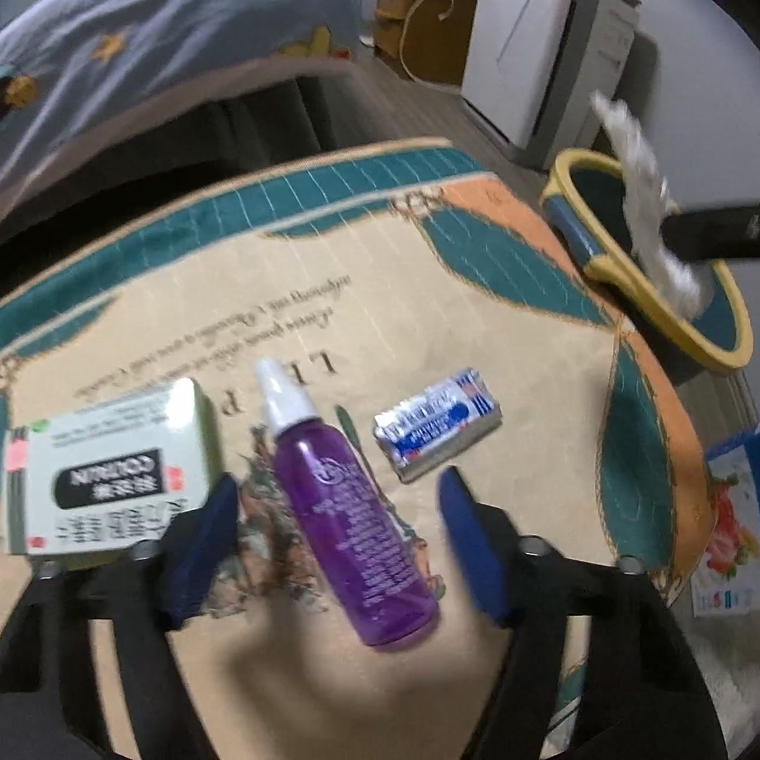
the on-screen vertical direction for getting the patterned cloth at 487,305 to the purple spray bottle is down
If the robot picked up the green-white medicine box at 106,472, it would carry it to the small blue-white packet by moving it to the right in the frame.
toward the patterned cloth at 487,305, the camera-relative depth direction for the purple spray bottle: farther
